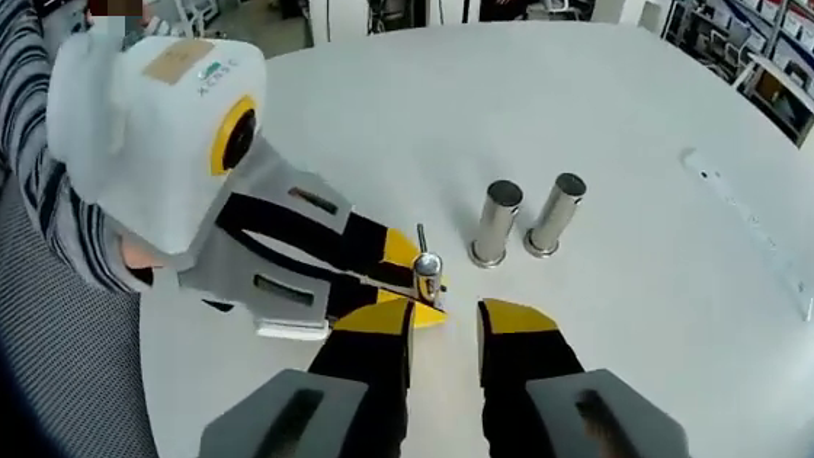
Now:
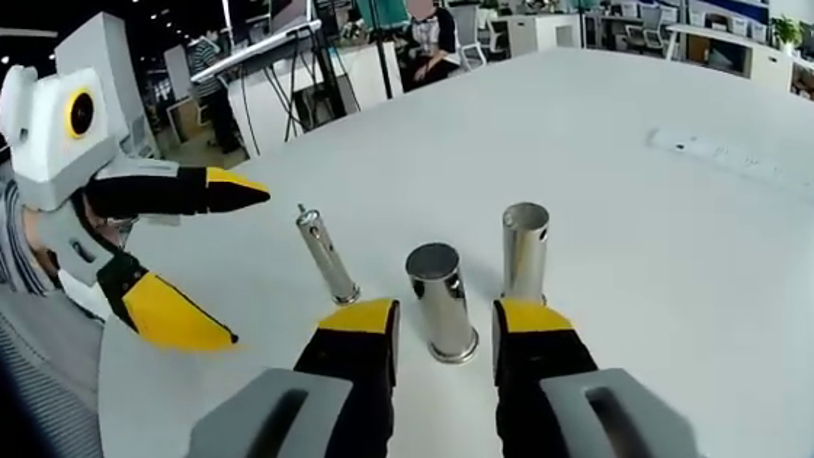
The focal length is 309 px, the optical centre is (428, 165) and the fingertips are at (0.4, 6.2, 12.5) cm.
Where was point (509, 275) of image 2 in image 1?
[543, 217]
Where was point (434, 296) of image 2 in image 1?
[499, 217]
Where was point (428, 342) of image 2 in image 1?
[469, 243]
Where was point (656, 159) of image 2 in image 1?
[680, 179]
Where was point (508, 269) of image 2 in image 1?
[543, 213]
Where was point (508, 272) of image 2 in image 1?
[542, 215]
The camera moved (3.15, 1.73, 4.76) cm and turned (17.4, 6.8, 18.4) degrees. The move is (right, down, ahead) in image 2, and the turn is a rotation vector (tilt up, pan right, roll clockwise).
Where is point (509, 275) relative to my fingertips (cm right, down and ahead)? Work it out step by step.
Same point in image 1: (543, 217)
Lens distortion: too large to triangulate
Depth by eye ≈ 13.2 cm
Right of the camera ≈ 3.7 cm
Down from the camera ≈ 5.1 cm
Offset = (right, down, depth) - fingertips = (3.7, 5.1, 13.2) - (0.4, 6.2, 12.5) = (3.3, -1.1, 0.7) cm
Between the fingers? maybe
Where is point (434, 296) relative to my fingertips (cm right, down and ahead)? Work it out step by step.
Same point in image 1: (499, 217)
Lens distortion: small
With the camera's turn undone = (499, 217) rotated by (-17.4, -6.8, -18.4) degrees = (495, 296)
Shift in x = 495 - 434 = 61 px
Pixels from centre = 495 - 428 = 67 px
Depth = (focal length * move right - pixels from centre * move ahead) / shift = (309 * 3.15 - 67 * 4.76) / 61 = (973.35 - 318.92) / 61 = 654.43 / 61 = 10.7 cm
Right of the camera ≈ 0.2 cm
Down from the camera ≈ 4.8 cm
Offset = (right, down, depth) - fingertips = (0.2, 4.8, 10.7) - (0.4, 6.2, 12.5) = (-0.2, -1.4, -1.8) cm
Between the fingers? maybe
